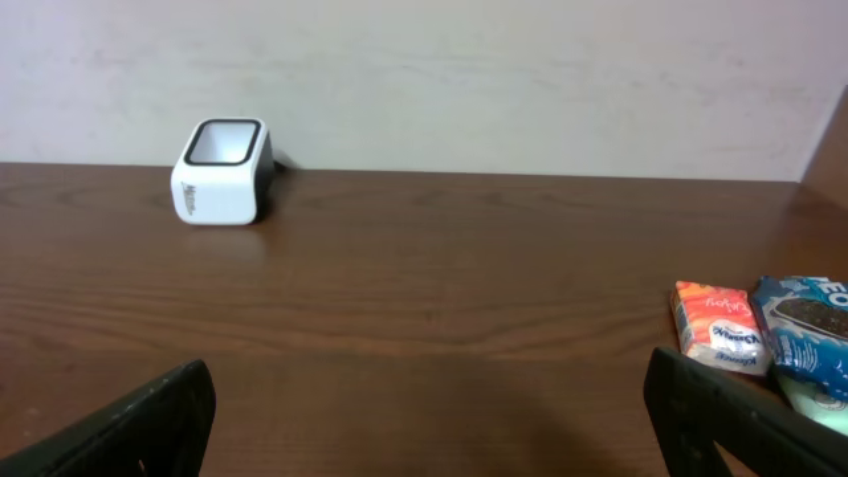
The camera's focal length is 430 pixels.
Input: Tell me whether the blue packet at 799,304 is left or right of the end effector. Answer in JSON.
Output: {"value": "right"}
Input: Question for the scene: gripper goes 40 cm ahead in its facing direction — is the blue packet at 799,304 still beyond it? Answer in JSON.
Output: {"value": false}
